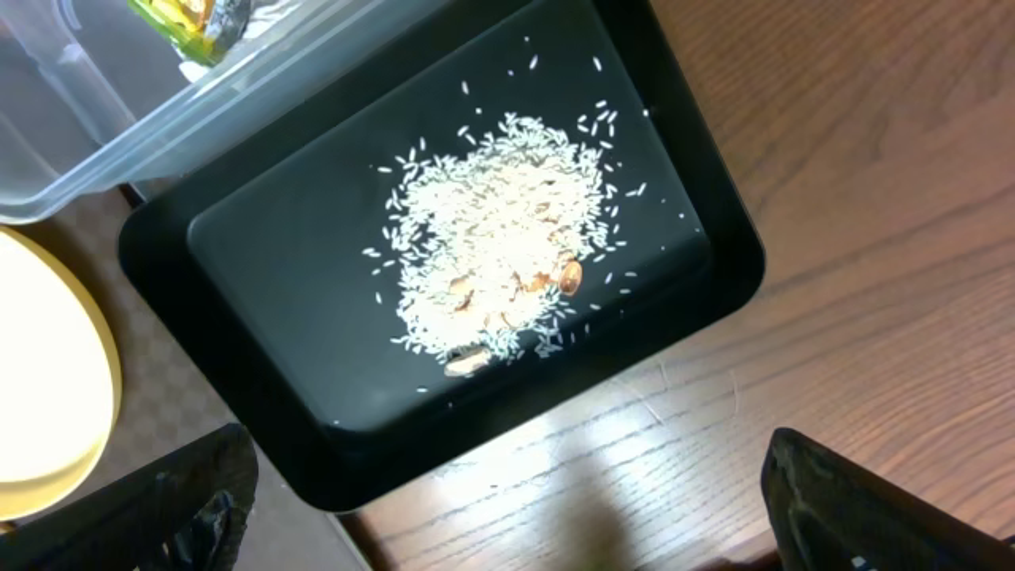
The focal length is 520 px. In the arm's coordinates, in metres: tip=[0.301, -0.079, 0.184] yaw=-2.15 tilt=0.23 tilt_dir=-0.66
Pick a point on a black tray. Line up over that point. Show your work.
Black tray: pixel (248, 268)
Where the gripper would land: (499, 277)
Gap right in the image ≈ -0.138 m
Gap up in the image ≈ 0.003 m
Image right, in the arm's axes = (cos(yaw), sin(yaw)) = (cos(-2.15), sin(-2.15)) = (-0.547, -0.837)
Image up, in the arm's axes = (-sin(yaw), cos(yaw)) = (0.837, -0.547)
Move = gap right * image right + gap up * image up = -0.138 * (-0.547, -0.837) + 0.003 * (0.837, -0.547) = (0.078, 0.114) m
New position = tip + move = (0.301, -0.079) + (0.078, 0.114) = (0.379, 0.035) m
Distance to move = sqrt(0.078^2 + 0.114^2) = 0.138 m
Lined up before moving (within 0.02 m)? 0.138 >= 0.02, so no
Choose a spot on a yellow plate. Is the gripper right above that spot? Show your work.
Yellow plate: pixel (57, 348)
Where the gripper would land: (499, 277)
Gap right in the image ≈ -0.254 m
Gap up in the image ≈ -0.043 m
Image right, in the arm's axes = (cos(yaw), sin(yaw)) = (cos(-2.15), sin(-2.15)) = (-0.547, -0.837)
Image up, in the arm's axes = (-sin(yaw), cos(yaw)) = (0.837, -0.547)
Move = gap right * image right + gap up * image up = -0.254 * (-0.547, -0.837) + (-0.043) * (0.837, -0.547) = (0.103, 0.236) m
New position = tip + move = (0.301, -0.079) + (0.103, 0.236) = (0.404, 0.157) m
Distance to move = sqrt(0.103^2 + 0.236^2) = 0.257 m
Lined up (within 0.02 m)? 0.257 >= 0.02, so no
